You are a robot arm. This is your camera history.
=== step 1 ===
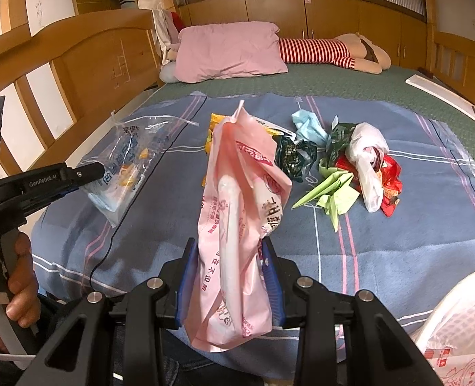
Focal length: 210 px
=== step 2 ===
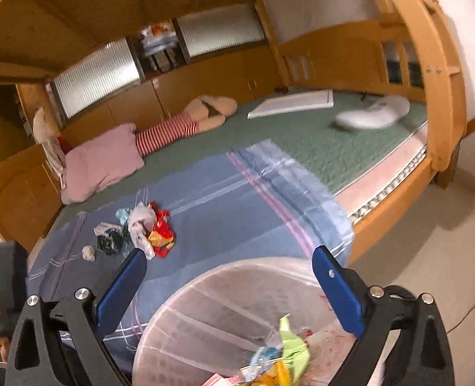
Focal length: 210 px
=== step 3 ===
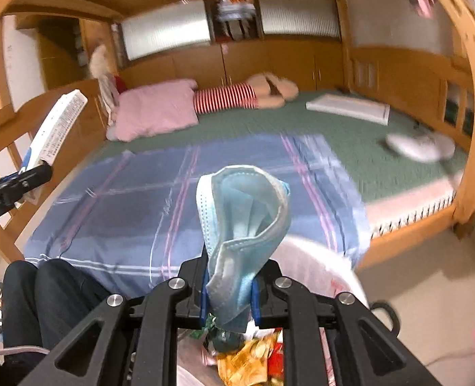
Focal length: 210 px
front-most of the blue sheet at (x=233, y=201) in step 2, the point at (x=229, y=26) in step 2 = the blue sheet at (x=233, y=201) in step 2
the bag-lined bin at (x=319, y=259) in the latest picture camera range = 0.28 meters
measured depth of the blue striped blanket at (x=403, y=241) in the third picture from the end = 0.20 meters
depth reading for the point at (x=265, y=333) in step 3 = 0.27 meters
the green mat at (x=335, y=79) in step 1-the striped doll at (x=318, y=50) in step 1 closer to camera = the green mat
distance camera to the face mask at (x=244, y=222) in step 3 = 0.10 meters
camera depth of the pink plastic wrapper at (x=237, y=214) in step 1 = 0.10 meters
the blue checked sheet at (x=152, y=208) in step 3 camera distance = 0.52 meters
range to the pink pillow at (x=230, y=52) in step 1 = 0.75 meters
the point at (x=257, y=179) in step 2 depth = 0.54 meters
